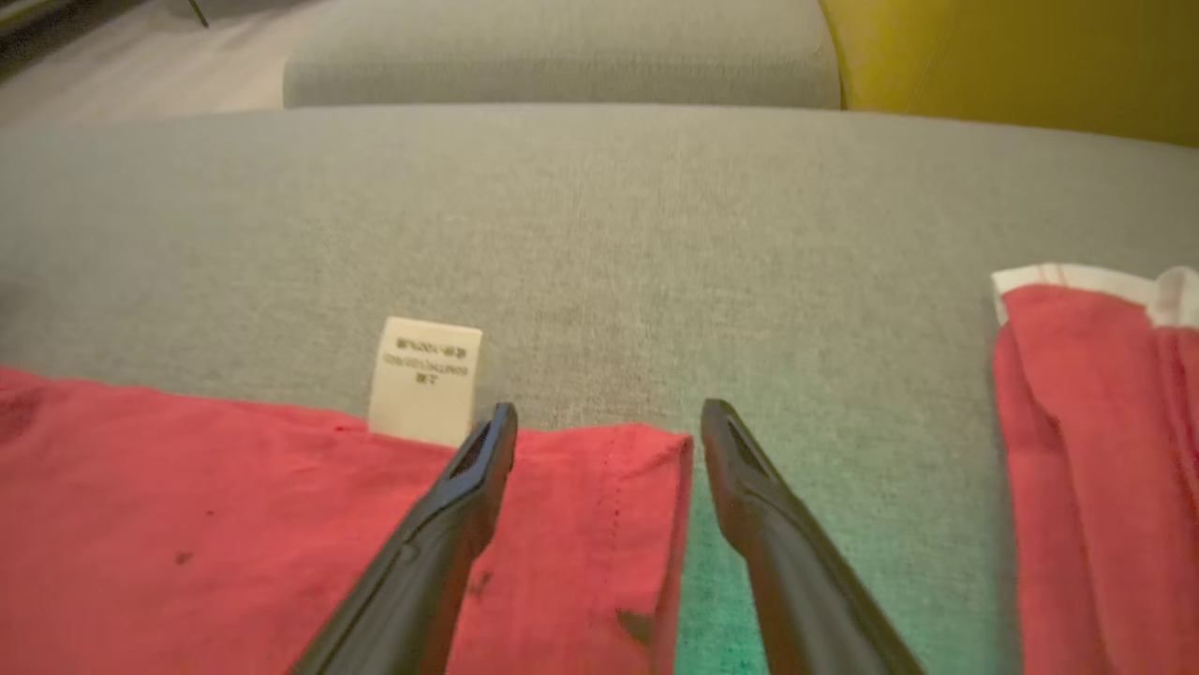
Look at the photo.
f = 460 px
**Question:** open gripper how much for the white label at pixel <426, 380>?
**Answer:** About 3.2 cm.

